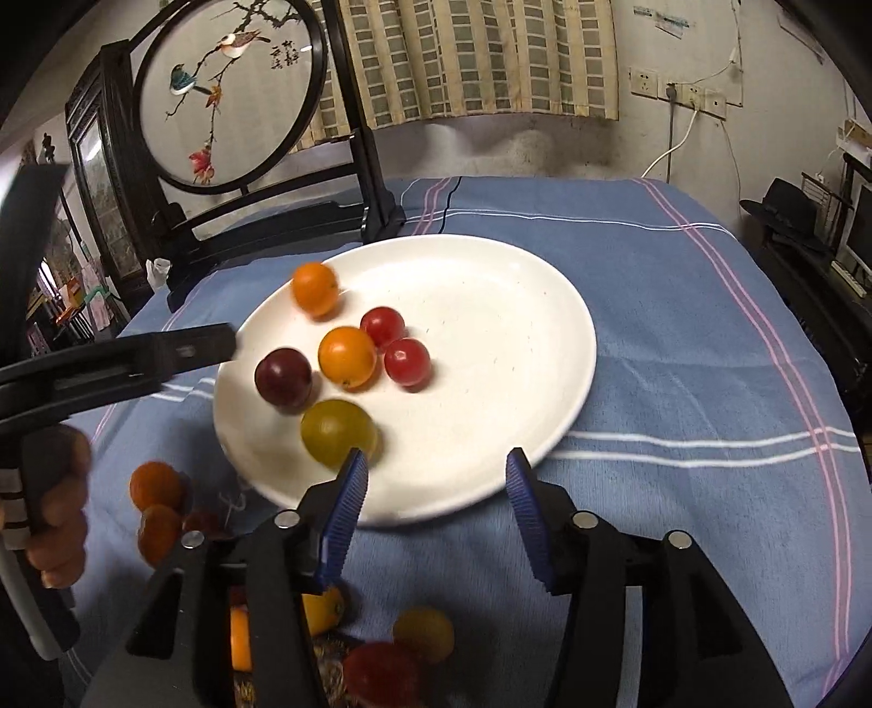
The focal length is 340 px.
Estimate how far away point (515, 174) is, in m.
0.881
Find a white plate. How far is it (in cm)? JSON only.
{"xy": [518, 305], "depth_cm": 24.5}
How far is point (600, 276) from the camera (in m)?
0.274
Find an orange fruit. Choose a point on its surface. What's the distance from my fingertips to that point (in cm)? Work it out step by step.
Where the fingertips would meet: at (440, 463), depth ≈ 12.9 cm
Orange fruit: at (347, 357), depth ≈ 19.6 cm
Ahead = object depth - fingertip depth = 19.6 - 12.9 = 6.7 cm
Right of the fingertips ≈ -5.5 cm
Down from the fingertips ≈ -4.4 cm
Straight-line distance = sqrt(ahead^2 + right^2 + down^2) = sqrt(6.7^2 + (-5.5)^2 + (-4.4)^2) = 9.7 cm
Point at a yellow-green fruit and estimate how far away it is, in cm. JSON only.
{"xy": [335, 431], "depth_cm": 15.3}
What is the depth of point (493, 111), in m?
0.686
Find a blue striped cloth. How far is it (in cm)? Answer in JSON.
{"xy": [682, 338], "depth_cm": 20.6}
